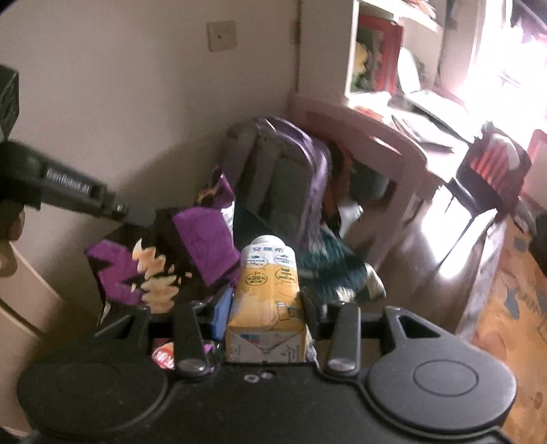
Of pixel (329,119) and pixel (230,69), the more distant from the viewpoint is pixel (329,119).
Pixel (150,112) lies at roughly 520 millimeters from the camera.
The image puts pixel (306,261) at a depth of 805 millimeters.
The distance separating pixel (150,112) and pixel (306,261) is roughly 627 millimeters.
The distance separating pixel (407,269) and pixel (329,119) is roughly 926 millimeters.
